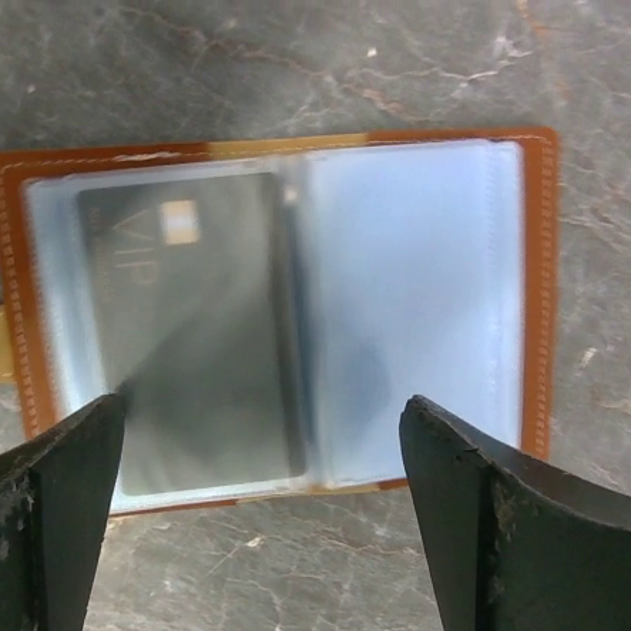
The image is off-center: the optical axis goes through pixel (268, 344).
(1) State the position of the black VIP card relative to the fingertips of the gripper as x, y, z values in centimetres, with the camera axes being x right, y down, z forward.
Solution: (-2.0, -4.1, 0.1)
